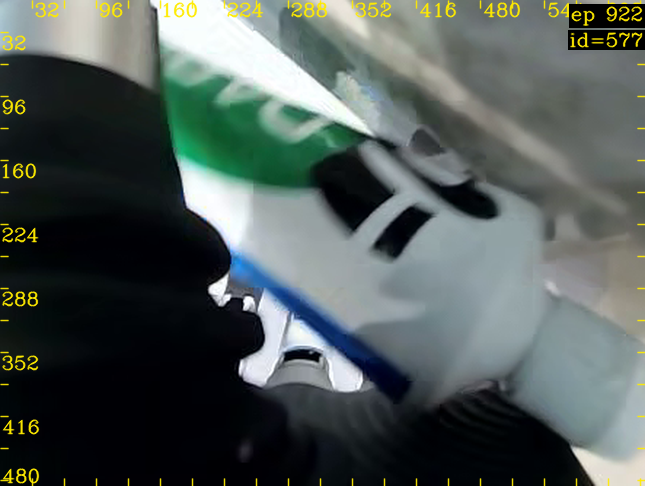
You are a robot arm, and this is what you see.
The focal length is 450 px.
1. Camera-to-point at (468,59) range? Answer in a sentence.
The point at (468,59) lies at roughly 9.6 cm from the camera.
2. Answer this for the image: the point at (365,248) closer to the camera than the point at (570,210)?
Yes.
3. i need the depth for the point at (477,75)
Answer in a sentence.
The point at (477,75) has a depth from the camera of 9.6 cm.
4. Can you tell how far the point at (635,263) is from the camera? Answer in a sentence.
The point at (635,263) appears at a camera distance of 10.7 cm.
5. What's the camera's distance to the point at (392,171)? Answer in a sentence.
The estimated depth of the point at (392,171) from the camera is 9.1 cm.
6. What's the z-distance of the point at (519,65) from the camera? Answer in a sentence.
Seen from the camera, the point at (519,65) lies at a depth of 8.8 cm.
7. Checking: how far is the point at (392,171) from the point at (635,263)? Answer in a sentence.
The straight-line distance between the point at (392,171) and the point at (635,263) is 6.5 cm.
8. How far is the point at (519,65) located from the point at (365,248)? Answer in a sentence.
The vector from the point at (519,65) to the point at (365,248) has a length of 4.9 cm.
